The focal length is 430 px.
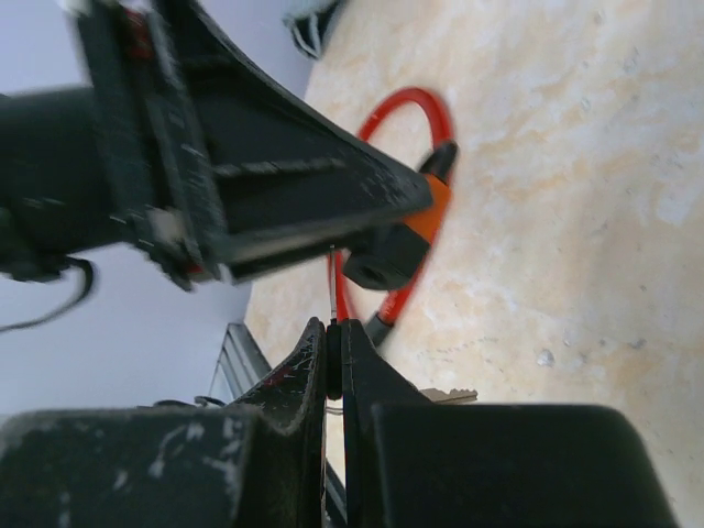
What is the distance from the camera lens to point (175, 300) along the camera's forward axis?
69.7cm

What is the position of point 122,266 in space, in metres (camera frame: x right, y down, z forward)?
(-0.349, -0.001, 0.652)

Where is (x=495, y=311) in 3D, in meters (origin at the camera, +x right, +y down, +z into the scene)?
(0.080, 0.025, 0.241)

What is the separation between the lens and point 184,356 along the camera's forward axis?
726 mm

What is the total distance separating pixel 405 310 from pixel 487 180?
0.354 ft

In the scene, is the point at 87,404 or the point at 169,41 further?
the point at 87,404

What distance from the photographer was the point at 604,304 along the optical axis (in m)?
0.188

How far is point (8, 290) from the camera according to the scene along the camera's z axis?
1.952 ft

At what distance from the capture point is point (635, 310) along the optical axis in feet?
0.578

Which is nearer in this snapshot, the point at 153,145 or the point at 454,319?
the point at 153,145

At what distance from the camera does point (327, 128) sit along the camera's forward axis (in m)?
0.149

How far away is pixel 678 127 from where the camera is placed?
0.578 ft

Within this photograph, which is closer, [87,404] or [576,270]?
[576,270]

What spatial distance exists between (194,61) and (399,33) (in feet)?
1.090

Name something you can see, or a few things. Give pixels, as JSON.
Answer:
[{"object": "thin key", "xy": [331, 288]}]

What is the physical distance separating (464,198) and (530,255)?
0.071 m

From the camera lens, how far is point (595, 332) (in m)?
0.189
